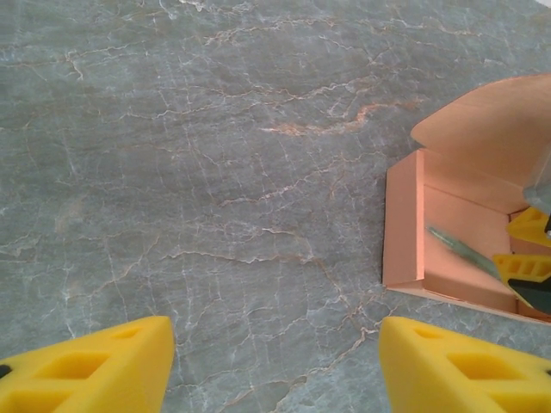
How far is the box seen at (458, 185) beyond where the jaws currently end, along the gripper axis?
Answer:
0.211 m.
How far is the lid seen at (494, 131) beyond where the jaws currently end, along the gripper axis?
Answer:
0.149 m.
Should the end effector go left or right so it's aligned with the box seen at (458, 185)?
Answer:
Right.
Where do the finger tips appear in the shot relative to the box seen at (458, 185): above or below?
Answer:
Below.
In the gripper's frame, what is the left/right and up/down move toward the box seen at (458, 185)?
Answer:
Right 0.162 m, down 0.041 m.
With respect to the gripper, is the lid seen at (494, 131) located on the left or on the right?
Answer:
Right.
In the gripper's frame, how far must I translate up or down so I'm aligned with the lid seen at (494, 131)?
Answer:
Up 0.022 m.
